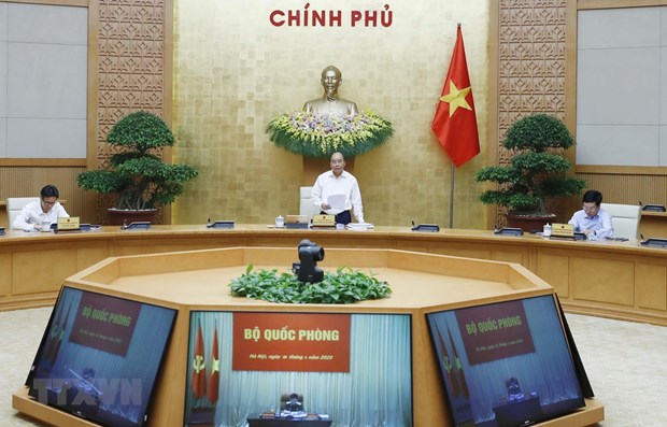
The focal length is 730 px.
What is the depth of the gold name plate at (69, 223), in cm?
666.4
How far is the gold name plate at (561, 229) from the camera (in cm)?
660.2
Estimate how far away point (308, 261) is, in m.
3.383
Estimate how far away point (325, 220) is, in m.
7.105
